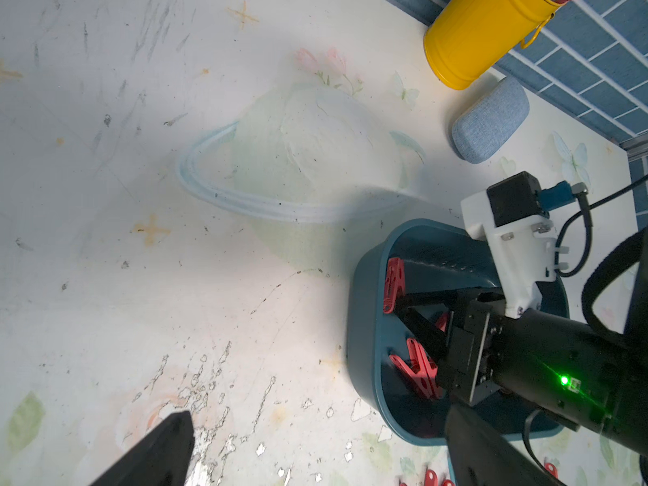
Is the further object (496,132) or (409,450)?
(496,132)

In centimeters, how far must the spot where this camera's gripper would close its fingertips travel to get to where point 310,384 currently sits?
15.5

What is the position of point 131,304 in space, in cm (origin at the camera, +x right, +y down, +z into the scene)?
(-14.0, 4.2, 19.4)

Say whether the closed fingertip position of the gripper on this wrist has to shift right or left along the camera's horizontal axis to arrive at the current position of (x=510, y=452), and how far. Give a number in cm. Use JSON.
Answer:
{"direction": "right", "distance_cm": 4.9}

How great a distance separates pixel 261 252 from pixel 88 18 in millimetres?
219

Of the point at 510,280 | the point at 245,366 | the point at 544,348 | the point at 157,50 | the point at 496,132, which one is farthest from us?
the point at 496,132

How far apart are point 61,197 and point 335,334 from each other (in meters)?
0.234

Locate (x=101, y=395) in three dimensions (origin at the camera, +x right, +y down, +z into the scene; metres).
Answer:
(-0.151, 0.097, 0.177)

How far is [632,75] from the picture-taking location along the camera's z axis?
0.485 metres

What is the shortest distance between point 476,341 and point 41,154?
31.5 centimetres

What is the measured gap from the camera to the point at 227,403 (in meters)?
0.206

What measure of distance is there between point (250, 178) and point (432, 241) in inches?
7.12

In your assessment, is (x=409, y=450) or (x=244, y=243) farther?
(x=409, y=450)

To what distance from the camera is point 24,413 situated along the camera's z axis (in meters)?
0.160

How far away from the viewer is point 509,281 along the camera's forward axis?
0.588 ft

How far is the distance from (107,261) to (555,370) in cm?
29.3

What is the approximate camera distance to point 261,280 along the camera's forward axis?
235mm

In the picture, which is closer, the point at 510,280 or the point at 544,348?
the point at 544,348

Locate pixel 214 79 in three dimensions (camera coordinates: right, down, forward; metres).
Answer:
(-0.100, -0.138, 0.254)

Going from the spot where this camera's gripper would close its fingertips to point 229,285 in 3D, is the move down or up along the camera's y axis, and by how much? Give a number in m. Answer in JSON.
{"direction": "up", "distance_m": 0.022}

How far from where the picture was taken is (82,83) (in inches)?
8.28

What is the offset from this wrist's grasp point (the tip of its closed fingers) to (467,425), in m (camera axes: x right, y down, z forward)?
(0.044, -0.006, -0.014)

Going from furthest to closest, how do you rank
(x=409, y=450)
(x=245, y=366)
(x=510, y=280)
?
(x=409, y=450), (x=245, y=366), (x=510, y=280)

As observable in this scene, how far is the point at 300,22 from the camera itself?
308 mm

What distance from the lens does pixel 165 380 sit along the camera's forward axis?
19.3 centimetres

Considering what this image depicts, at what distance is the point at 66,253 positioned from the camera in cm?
18.5

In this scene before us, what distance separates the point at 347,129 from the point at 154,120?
0.600ft
